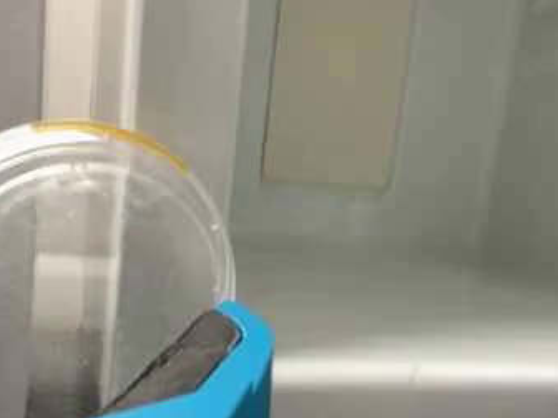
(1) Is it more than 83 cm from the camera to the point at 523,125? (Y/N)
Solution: N
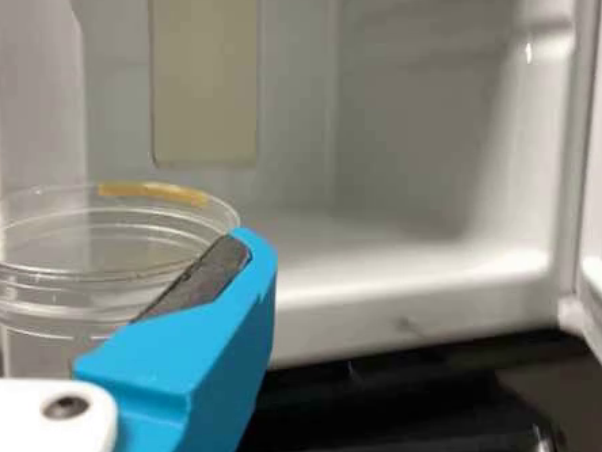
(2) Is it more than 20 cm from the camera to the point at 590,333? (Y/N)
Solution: Y
